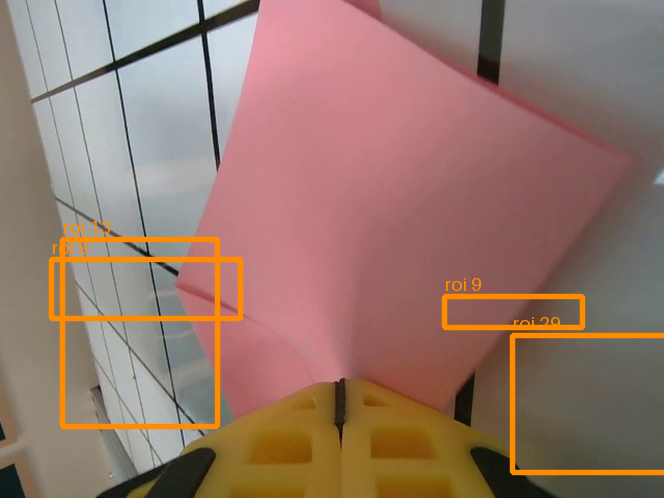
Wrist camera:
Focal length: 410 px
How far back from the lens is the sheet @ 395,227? 7.8 cm
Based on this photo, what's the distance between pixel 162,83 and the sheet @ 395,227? 13.5 cm
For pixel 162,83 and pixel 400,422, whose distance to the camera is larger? pixel 162,83
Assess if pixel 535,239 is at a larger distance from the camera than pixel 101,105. no
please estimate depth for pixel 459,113 6.6 cm
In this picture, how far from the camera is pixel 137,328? 29.9 cm
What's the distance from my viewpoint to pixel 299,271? 10.3 cm
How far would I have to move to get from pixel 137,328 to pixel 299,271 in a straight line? 24.2 cm
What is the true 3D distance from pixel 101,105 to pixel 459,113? 24.2 cm
